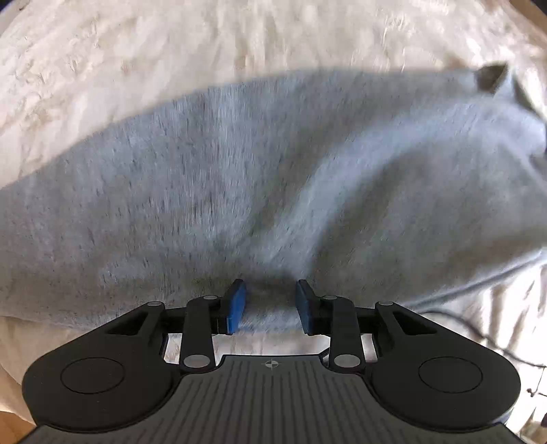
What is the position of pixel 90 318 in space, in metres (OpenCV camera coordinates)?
(-0.124, 0.062, 0.132)

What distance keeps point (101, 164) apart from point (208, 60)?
0.113 meters

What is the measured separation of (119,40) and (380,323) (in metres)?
0.308

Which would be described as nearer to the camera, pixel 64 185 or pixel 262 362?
pixel 262 362

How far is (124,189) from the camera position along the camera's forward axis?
145 millimetres

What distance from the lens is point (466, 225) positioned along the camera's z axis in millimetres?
147

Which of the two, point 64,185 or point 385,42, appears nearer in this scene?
point 64,185

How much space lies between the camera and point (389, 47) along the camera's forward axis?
6.80 inches

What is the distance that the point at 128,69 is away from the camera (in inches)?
6.38

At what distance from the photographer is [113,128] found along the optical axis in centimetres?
15.3

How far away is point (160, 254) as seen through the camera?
5.53 inches

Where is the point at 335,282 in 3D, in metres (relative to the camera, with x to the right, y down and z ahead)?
(0.036, 0.032, 0.141)

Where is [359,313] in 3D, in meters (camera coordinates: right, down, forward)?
(0.034, 0.034, 0.091)

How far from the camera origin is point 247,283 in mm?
140

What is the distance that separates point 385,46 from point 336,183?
0.156 m

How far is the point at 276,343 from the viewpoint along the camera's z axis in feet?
0.441

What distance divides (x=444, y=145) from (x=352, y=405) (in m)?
0.189

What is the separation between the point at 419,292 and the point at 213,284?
0.129m

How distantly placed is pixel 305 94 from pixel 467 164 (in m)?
0.138

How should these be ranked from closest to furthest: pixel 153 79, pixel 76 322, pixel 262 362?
pixel 262 362 → pixel 76 322 → pixel 153 79

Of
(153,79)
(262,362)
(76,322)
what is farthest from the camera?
(153,79)

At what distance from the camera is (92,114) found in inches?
6.11

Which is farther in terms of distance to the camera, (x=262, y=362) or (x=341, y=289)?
(x=341, y=289)
